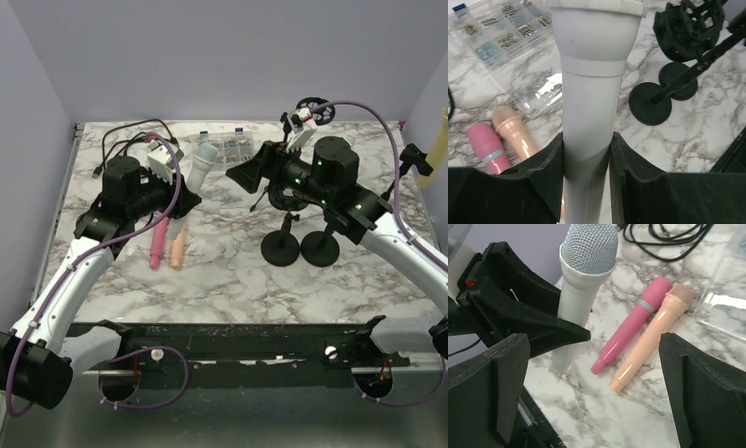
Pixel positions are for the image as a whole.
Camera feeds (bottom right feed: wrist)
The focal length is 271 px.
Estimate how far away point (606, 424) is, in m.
0.497
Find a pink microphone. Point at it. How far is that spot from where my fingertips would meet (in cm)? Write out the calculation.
Where the fingertips would meet: at (593, 340), depth ≈ 14.9 cm
Pink microphone: at (635, 322), depth ≈ 52.5 cm
Forward = object depth - fingertip depth = 52.5 - 14.9 = 37.6 cm
Right of the fingertips ≈ 6.5 cm
Down from the fingertips ≈ 1.5 cm
Total distance = √(forward² + right² + down²) = √(37.6² + 6.5² + 1.5²) = 38.2 cm
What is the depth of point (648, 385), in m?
0.487
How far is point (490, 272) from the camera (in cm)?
26.1
